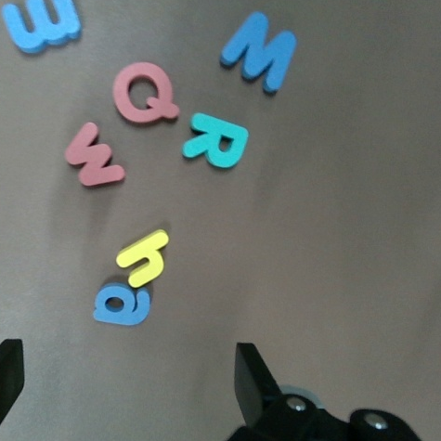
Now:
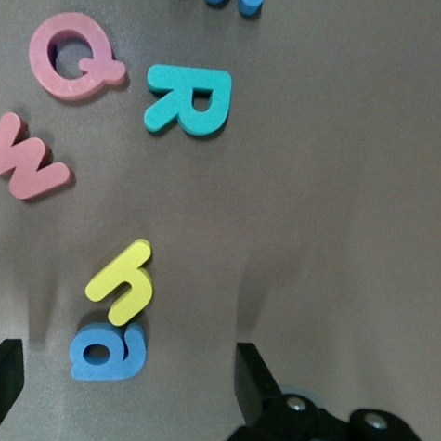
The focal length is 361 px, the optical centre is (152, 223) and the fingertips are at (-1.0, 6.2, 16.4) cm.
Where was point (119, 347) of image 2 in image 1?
[131, 302]
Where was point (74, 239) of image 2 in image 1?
[115, 220]
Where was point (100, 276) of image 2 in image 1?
[129, 250]
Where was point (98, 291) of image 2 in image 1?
[126, 260]
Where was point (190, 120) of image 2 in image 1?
[214, 155]
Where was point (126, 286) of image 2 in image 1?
[145, 260]
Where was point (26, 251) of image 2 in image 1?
[79, 222]
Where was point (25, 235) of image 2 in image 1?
[81, 211]
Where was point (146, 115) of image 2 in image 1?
[185, 145]
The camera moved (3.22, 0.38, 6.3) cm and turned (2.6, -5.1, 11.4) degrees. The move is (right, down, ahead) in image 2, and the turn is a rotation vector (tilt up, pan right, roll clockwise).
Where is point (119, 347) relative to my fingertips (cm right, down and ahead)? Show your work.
Same point in image 1: (131, 302)
Lens distortion: small
Without the rotation = (131, 302) rotated by (-2.6, 5.1, -11.4) degrees = (181, 319)
Disparity in x = 181 - 119 = 62 px
Pixels from centre = 181 - 152 = 29 px
Depth = (focal length · move right - pixels from centre · move ahead) / disparity = (361 · 3.22 - 29 · 6.3) / 62 = (1162.42 - 182.7) / 62 = 979.72 / 62 = 15.8 cm
Right of the camera = (x - centre x) · depth / focal length = (119 - 152) · 15.8 / 361 = -1.4 cm
Down from the camera = (y - centre y) · depth / focal length = (347 - 223) · 15.8 / 361 = 5.4 cm
From the fingertips = (right, down, depth) - fingertips = (-1.4, 5.4, 15.8) - (-1.0, 6.2, 16.4) = (-0.4, -0.8, -0.6) cm
Is that point where the fingertips would close? yes
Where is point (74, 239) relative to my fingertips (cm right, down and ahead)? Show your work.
Same point in image 1: (115, 220)
Lens distortion: small
Without the rotation = (115, 220) rotated by (-2.6, 5.1, -11.4) degrees = (149, 240)
Disparity in x = 149 - 74 = 75 px
Pixels from centre = 149 - 152 = -3 px
Depth = (focal length · move right - pixels from centre · move ahead) / disparity = (361 · 3.22 - (-3) · 6.3) / 75 = (1162.42 - (-18.9)) / 75 = 1181.32 / 75 = 15.8 cm
Right of the camera = (x - centre x) · depth / focal length = (74 - 152) · 15.8 / 361 = -3.4 cm
Down from the camera = (y - centre y) · depth / focal length = (239 - 223) · 15.8 / 361 = 0.7 cm
From the fingertips = (right, down, depth) - fingertips = (-3.4, 0.7, 15.8) - (-1.0, 6.2, 16.4) = (-2.4, -5.5, -0.6) cm
Is that point where the fingertips would close? no
